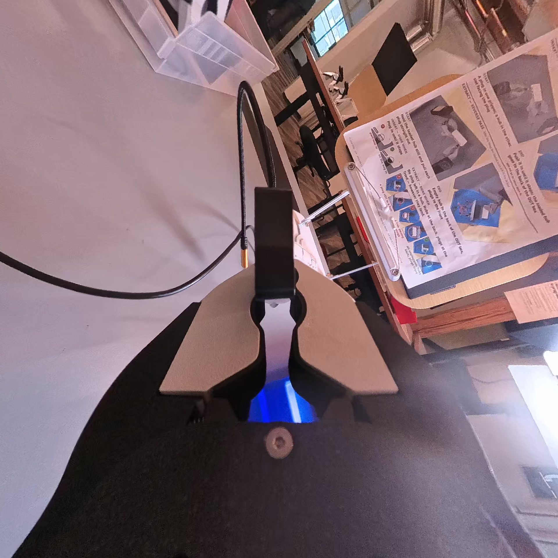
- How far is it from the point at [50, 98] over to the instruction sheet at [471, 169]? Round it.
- Roughly 20 in.
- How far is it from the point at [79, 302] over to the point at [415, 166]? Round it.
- Roughly 18 in.
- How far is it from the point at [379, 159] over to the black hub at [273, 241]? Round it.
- Roughly 16 in.
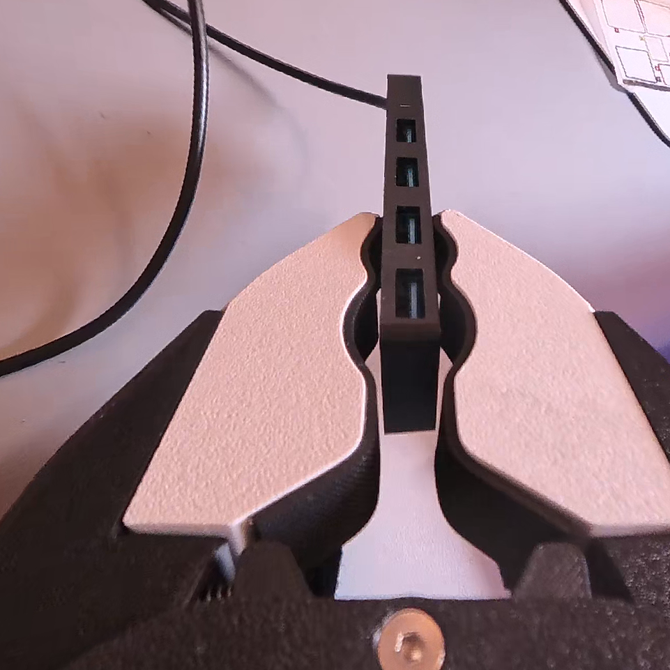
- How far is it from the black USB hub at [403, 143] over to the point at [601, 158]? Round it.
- Roughly 8 in.
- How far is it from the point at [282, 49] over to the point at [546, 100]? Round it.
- Roughly 6 in.
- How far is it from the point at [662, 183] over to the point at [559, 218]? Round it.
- Roughly 3 in.
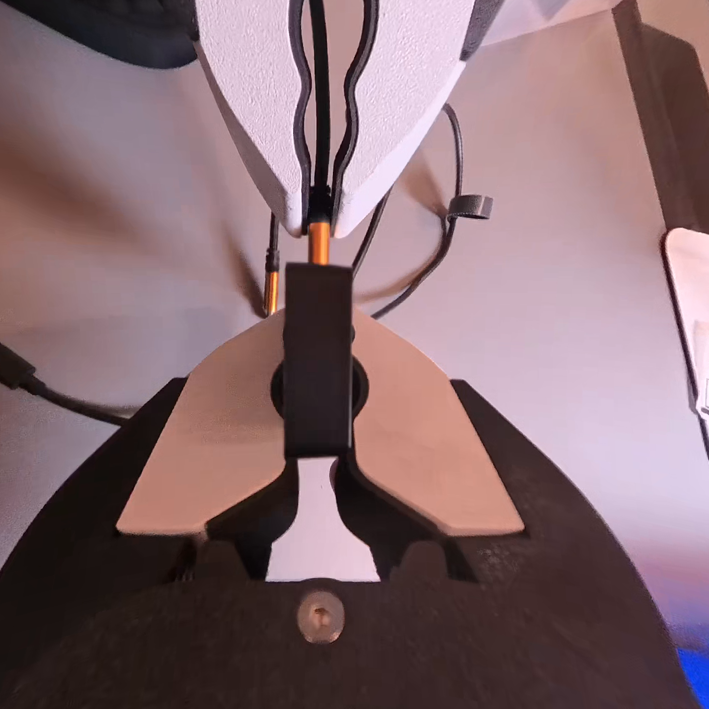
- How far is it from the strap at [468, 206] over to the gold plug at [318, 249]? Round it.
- Roughly 7 in.
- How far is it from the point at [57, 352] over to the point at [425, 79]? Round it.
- Roughly 7 in.
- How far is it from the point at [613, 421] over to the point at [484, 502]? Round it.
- Roughly 11 in.
